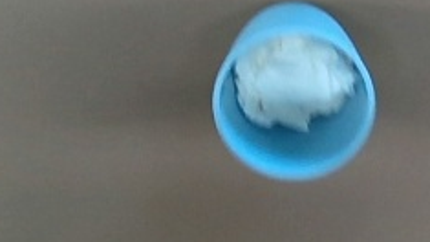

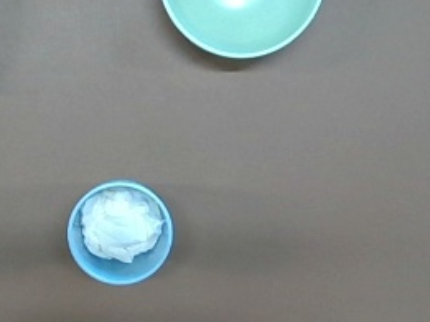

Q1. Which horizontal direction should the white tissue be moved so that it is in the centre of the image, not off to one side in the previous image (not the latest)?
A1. left

